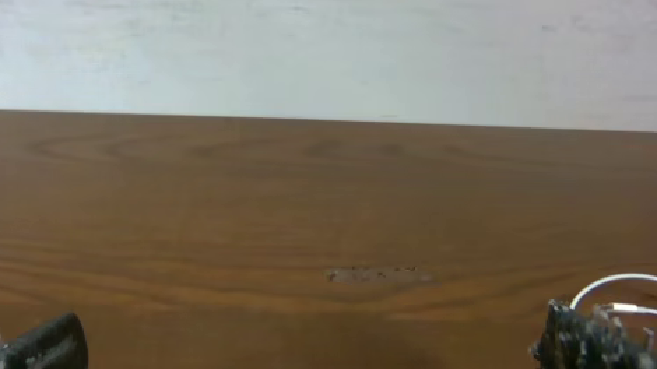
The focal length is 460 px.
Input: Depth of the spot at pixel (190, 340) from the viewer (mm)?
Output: 295 millimeters.
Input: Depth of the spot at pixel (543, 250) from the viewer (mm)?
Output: 400 millimeters.
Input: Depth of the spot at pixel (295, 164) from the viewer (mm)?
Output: 505 millimeters.
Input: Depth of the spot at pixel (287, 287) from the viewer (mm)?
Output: 343 millimeters.
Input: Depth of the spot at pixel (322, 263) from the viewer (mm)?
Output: 368 millimeters.
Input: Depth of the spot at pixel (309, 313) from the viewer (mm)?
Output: 321 millimeters.
